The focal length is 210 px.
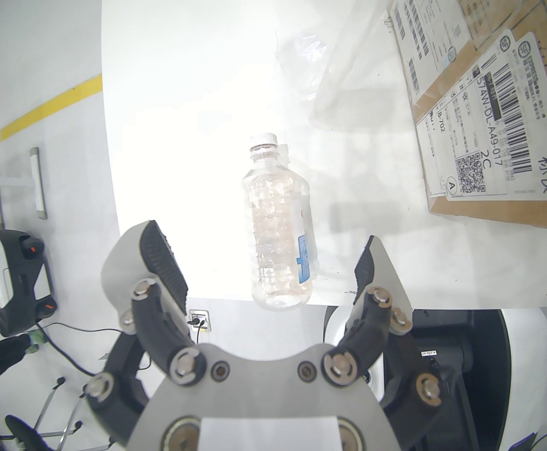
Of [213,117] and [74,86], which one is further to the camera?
[74,86]

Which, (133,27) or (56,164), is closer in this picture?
(133,27)

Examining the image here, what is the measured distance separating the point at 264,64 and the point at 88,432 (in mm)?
2504

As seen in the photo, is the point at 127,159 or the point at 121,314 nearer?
the point at 121,314

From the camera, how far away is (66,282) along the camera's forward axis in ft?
4.326

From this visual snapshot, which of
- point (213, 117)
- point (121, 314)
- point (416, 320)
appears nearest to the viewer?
point (121, 314)

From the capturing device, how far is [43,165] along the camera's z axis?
4.296 feet

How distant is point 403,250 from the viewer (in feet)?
0.716

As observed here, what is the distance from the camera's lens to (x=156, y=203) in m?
0.298

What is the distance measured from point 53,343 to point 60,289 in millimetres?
472

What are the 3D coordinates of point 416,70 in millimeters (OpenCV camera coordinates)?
(142, -148, 178)

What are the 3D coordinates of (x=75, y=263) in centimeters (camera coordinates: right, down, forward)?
(-125.6, 23.4, 128.1)

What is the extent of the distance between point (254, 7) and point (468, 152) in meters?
0.292

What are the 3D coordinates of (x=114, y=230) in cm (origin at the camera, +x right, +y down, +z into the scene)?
(-89.4, 1.2, 117.5)

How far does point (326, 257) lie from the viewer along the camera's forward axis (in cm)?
24.0

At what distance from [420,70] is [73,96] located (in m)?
1.838

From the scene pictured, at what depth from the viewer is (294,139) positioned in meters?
0.237

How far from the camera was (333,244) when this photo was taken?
0.237 meters

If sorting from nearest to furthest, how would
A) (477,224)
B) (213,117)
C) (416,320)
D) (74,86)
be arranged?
(477,224) → (213,117) → (416,320) → (74,86)

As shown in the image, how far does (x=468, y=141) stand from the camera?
131 mm

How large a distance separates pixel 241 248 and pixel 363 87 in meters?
0.232

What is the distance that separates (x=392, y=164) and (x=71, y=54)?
6.438 feet

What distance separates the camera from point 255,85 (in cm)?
24.3
